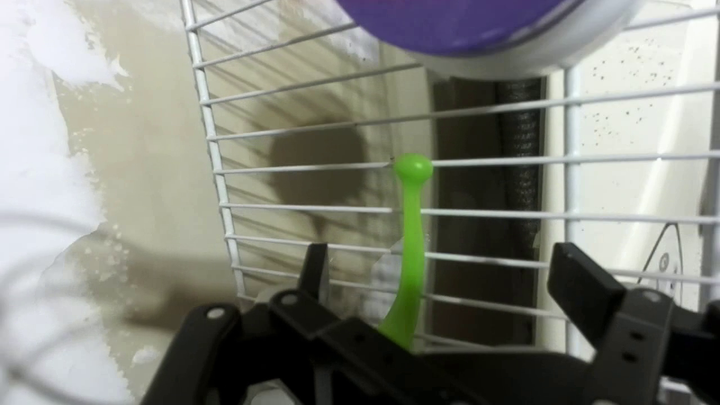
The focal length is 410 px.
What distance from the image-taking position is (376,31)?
0.377 ft

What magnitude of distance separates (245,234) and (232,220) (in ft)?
0.166

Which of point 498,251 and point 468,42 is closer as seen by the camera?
point 468,42

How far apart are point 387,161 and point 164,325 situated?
1.220 ft

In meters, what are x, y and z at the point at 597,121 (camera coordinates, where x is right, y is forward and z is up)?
(0.209, 0.369, 0.075)

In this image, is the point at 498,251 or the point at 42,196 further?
the point at 498,251

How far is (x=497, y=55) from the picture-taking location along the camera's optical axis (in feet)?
0.364

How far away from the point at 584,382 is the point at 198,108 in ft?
1.052

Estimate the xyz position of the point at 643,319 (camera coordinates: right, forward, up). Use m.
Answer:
(0.068, 0.100, -0.028)

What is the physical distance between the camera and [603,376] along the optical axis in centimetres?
7.7

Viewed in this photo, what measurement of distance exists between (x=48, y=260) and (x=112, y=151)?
0.079 m

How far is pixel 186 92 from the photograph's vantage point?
0.315 m

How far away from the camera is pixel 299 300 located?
11.5 centimetres

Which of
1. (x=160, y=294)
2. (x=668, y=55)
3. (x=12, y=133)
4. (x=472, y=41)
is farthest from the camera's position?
(x=668, y=55)

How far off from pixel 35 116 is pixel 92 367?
162 millimetres

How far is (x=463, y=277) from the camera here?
2.894ft

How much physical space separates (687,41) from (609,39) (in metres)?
0.300

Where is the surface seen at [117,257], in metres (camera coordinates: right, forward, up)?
(-0.169, 0.284, -0.036)

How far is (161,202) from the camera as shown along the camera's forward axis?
308 mm

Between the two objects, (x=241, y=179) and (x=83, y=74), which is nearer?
(x=83, y=74)

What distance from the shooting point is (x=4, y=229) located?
23.4 cm

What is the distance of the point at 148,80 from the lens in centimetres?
29.2

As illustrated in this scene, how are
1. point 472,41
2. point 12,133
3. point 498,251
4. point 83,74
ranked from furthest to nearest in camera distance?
point 498,251
point 83,74
point 12,133
point 472,41
